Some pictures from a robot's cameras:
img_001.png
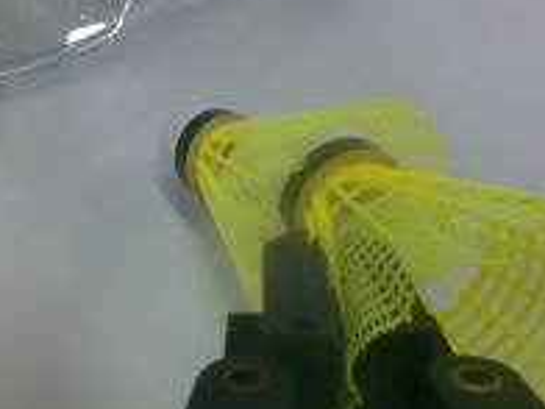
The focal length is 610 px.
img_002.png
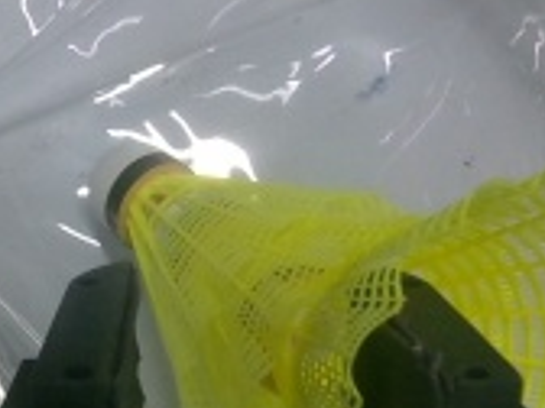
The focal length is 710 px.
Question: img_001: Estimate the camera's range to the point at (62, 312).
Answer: From the lens, the point at (62, 312) is about 0.169 metres away.

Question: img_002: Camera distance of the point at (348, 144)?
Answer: The camera is separated from the point at (348, 144) by 0.220 metres.

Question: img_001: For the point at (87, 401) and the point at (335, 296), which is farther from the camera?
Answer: Of the point at (87, 401) and the point at (335, 296), the camera is farther from the point at (87, 401).

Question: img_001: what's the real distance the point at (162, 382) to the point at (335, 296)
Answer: Measured point to point, the point at (162, 382) and the point at (335, 296) are 0.084 metres apart.

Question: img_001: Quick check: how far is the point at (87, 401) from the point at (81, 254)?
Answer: Going straight from the point at (87, 401) to the point at (81, 254) covers 0.046 metres.

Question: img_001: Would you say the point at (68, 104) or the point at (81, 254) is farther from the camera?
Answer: Of the two, the point at (68, 104) and the point at (81, 254), the farther is the point at (68, 104).

